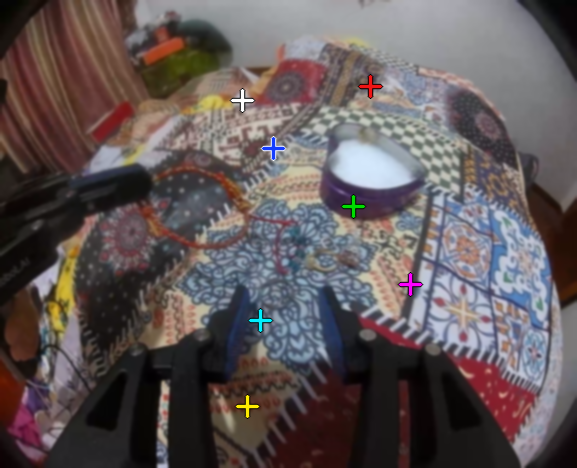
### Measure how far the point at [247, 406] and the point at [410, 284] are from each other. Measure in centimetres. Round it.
13 cm.

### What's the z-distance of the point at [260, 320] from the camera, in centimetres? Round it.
13 cm.

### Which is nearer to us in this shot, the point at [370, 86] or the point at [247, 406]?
The point at [247, 406].

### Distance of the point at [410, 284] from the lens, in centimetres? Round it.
14 cm.

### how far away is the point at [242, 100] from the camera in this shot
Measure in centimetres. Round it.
58 cm.

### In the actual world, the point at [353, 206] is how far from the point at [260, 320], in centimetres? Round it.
11 cm.

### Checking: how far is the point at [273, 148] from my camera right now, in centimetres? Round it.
24 cm.

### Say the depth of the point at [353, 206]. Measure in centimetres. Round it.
17 cm.

